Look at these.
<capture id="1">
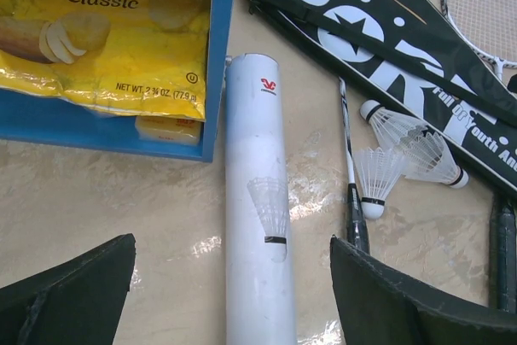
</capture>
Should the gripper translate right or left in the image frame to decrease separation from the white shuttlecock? Right.
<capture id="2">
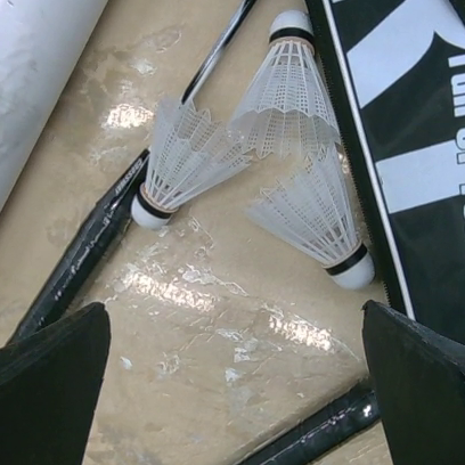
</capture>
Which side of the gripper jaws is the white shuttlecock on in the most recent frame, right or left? Right.
